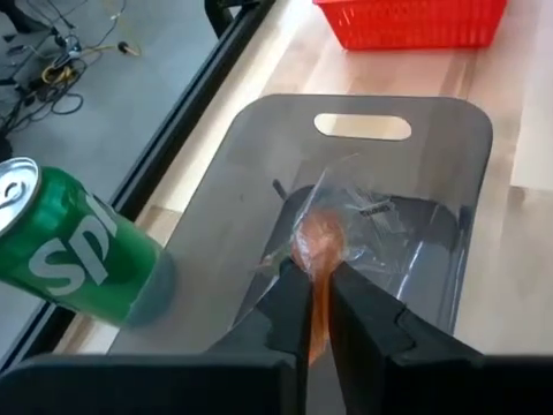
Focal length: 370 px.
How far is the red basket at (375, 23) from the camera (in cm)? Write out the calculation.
Physical size ≈ 13.0 cm
Opposite edges: (330, 24), (498, 24)
Apparent size = 498 - 330 = 168 px
Depth = focal length · physical size / apparent size = 370 · 13.0 / 168 = 28.6 cm
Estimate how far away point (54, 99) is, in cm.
241.7
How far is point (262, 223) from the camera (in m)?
0.27
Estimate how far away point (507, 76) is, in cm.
27.5
